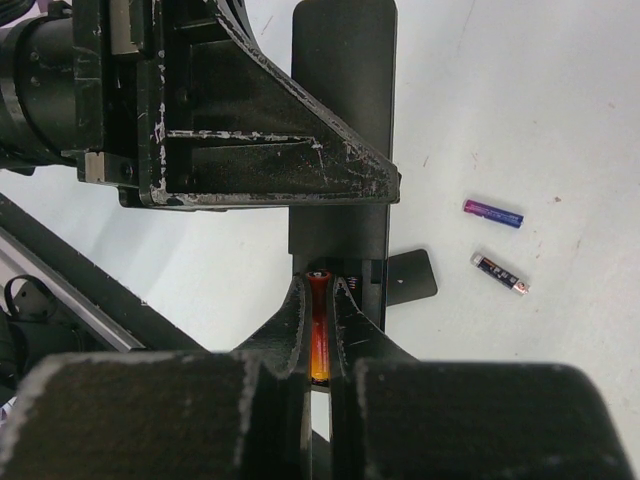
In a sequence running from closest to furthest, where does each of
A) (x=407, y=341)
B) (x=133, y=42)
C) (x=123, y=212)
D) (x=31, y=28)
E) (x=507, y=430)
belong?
(x=507, y=430) < (x=133, y=42) < (x=31, y=28) < (x=407, y=341) < (x=123, y=212)

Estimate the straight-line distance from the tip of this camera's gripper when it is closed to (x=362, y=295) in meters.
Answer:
0.02

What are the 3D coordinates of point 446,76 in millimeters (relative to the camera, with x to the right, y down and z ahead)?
(111, -151, 353)

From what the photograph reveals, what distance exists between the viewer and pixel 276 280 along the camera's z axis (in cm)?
35.1

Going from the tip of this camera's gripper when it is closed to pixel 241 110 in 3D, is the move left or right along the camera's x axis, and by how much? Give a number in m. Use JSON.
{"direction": "left", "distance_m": 0.027}

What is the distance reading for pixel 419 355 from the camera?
303mm

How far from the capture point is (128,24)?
12.3cm

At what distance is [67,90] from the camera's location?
13.7cm

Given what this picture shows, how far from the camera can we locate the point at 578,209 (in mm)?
296

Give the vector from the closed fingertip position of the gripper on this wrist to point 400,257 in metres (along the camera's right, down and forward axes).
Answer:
(0.063, -0.004, 0.171)

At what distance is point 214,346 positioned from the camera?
353 mm

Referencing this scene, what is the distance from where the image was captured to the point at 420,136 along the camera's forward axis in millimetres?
346

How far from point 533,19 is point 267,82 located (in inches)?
12.95

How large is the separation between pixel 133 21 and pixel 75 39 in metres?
0.02

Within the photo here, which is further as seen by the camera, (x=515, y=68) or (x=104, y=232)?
(x=104, y=232)

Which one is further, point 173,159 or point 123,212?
point 123,212

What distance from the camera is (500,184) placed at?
0.32 metres

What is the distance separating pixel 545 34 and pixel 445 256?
0.21 m

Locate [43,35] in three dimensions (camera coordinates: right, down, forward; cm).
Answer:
(-10.1, -7.5, 14.0)

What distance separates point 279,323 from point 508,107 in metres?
0.32

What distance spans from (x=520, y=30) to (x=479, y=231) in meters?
0.19

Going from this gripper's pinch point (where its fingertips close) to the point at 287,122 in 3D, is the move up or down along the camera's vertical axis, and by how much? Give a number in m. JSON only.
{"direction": "up", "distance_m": 0.057}

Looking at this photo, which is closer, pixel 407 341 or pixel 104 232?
pixel 407 341

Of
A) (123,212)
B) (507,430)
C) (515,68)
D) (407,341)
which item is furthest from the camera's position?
(123,212)

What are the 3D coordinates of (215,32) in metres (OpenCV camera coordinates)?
(-0.036, -0.069, 0.127)

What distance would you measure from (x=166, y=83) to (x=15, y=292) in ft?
1.32

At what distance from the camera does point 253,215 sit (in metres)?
0.37
